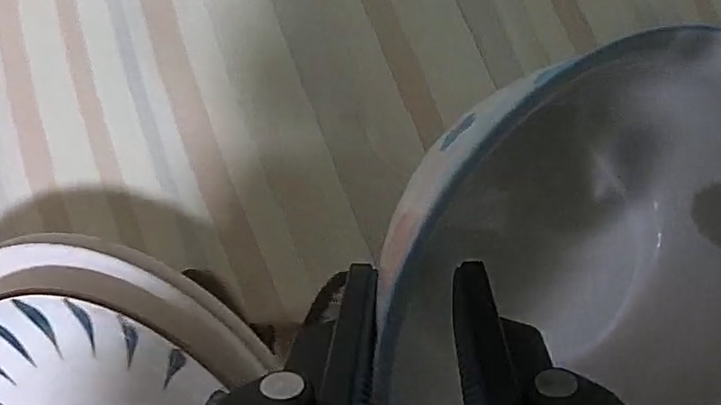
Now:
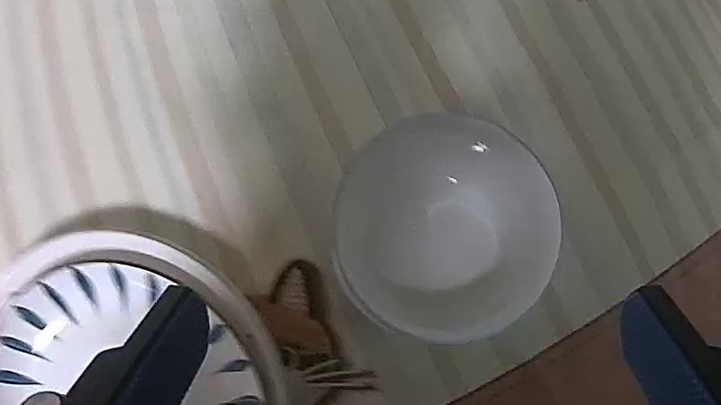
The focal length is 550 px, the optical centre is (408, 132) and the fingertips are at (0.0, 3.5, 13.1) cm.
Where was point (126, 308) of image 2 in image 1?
[94, 351]
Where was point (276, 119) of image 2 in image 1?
[315, 46]
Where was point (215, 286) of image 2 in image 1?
[205, 323]
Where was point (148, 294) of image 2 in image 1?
[118, 340]
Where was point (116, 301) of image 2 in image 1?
[80, 340]
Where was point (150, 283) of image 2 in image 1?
[116, 325]
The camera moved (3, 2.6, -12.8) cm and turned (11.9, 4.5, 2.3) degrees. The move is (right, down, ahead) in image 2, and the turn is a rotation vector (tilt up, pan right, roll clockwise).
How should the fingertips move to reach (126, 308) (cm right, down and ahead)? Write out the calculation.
Match in image 1: (94, 351)
Lens distortion: significant, but it mostly cancels in the depth
With the camera's turn undone = (94, 351) rotated by (-11.9, -4.5, -2.3) degrees = (3, 531)
Parallax in y = 531 − 308 = 223 px
Pixels from centre = 531 − 132 = 399 px
Depth = (focal length × move down − pixels from centre × move ahead) ÷ parallax = (550 × 2.6 − 399 × (-12.8)) ÷ 223 = (1430 − (-5107.2)) ÷ 223 = 6537.2 ÷ 223 = 29.3 cm
Right of the camera ≈ -17.3 cm
Down from the camera ≈ 10.8 cm
From the fingertips = (right, down, depth) − fingertips = (-17.3, 10.8, 29.3) − (0.0, 3.5, 13.1) = (-17.3, 7.3, 16.2) cm
Between the fingers? no
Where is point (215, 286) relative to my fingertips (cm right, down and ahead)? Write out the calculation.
Match in image 1: (205, 323)
Lens distortion: significant, but it mostly cancels in the depth
With the camera's turn undone = (205, 323) rotated by (-11.9, -4.5, -2.3) degrees = (141, 484)
Parallax in y = 484 − 286 = 198 px
Pixels from centre = 484 − 132 = 352 px
Depth = (focal length × move down − pixels from centre × move ahead) ÷ parallax = (550 × 2.6 − 352 × (-12.8)) ÷ 198 = (1430 − (-4505.6)) ÷ 198 = 5935.6 ÷ 198 = 30.0 cm
Right of the camera ≈ -11.3 cm
Down from the camera ≈ 9.1 cm
From the fingertips = (right, down, depth) − fingertips = (-11.3, 9.1, 30.0) − (0.0, 3.5, 13.1) = (-11.3, 5.6, 16.9) cm
Between the fingers? no
